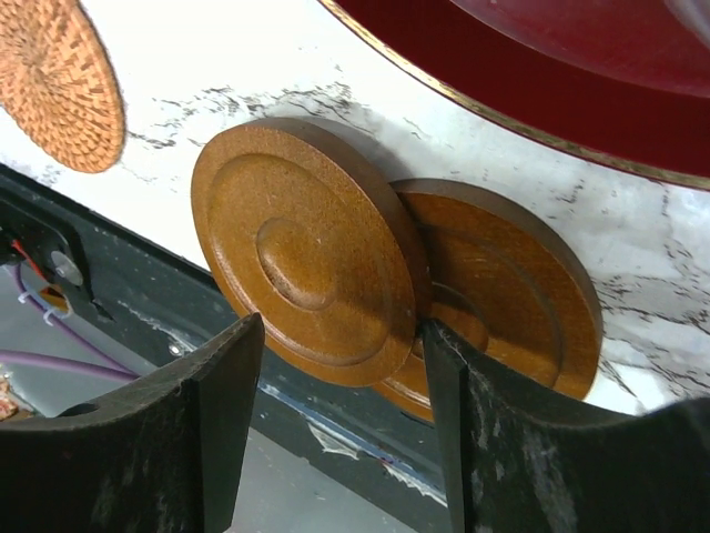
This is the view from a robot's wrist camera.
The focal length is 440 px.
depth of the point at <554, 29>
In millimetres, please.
99 millimetres
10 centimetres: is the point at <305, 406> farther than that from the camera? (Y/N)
Y
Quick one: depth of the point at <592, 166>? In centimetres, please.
11.4 centimetres
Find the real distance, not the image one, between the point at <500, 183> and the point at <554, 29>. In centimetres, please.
4.2 centimetres
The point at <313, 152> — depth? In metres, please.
0.129 metres
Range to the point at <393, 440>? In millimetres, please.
239 millimetres
